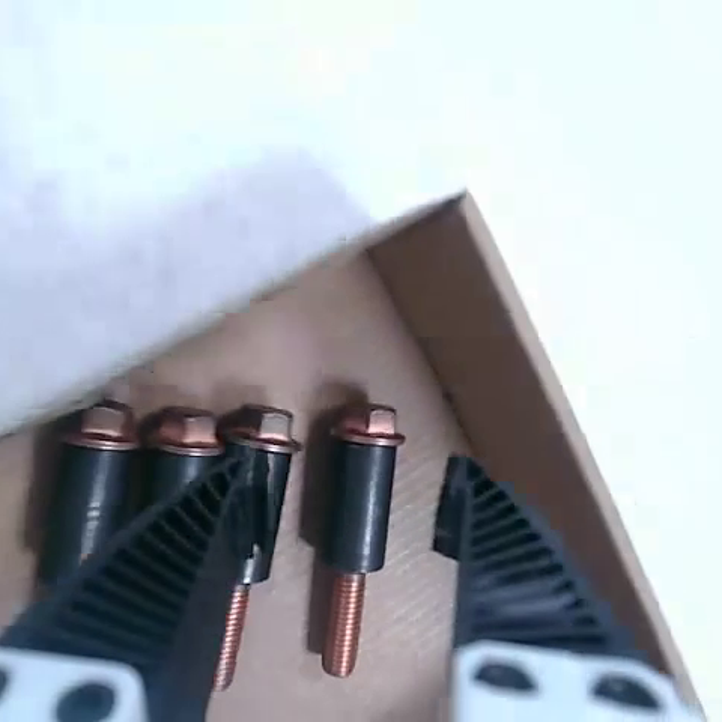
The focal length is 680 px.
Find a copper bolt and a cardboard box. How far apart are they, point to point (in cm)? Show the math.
Copper bolt: pixel (339, 658), depth ≈ 18.6 cm
Cardboard box: pixel (409, 322), depth ≈ 19.5 cm
Offset across the image ≈ 9.4 cm
Depth offset = 19.5 - 18.6 = 0.9 cm
Distance = √(offset across the image² + depth offset²) = √(9.4² + 0.9²) = 9.4 cm
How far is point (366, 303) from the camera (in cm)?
19.4
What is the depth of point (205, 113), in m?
0.176
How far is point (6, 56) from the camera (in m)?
0.161
